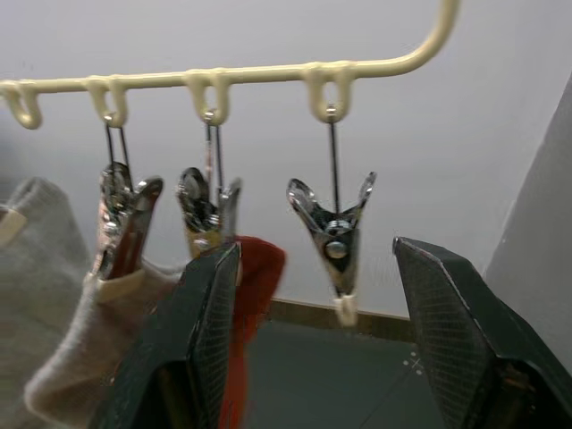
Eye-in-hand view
* **depth margin the spot at (415, 281) over the spot at (541, 341):** 1.3in
* **depth margin the spot at (519, 233) over the spot at (514, 316):** 26.3in
* **the spot at (210, 297) camera range:** 2.9in
* **the spot at (138, 338) camera range:** 2.6in
* **camera depth of the spot at (445, 281):** 3.0in
* **est. distance the spot at (210, 297) to the spot at (445, 281):** 2.0in
